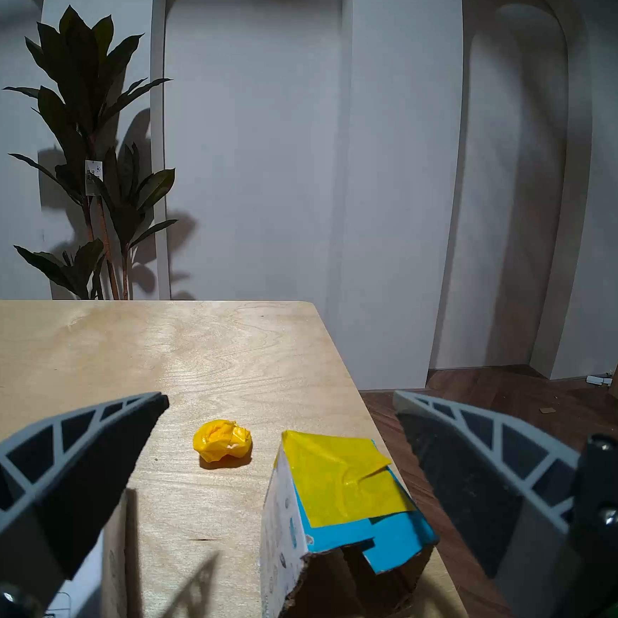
which way does the carton at x=84, y=585 need to move to get to the ball? left or right?
Answer:
right
With respect to the picture, does the carton at x=84, y=585 head down or up to reach the box at x=339, y=491?
Answer:
up
Can you tell me if the carton at x=84, y=585 is right or left of the box at x=339, y=491 in this shot?
Answer:
left
Imagine the robot picked up the ball and placed it at the carton at x=84, y=585. Would it have moved the object closer to the camera or farther from the camera?
Answer:
closer
With respect to the camera, is the box at x=339, y=491 moved farther or closer when it's brought to the ball?
Answer:
farther
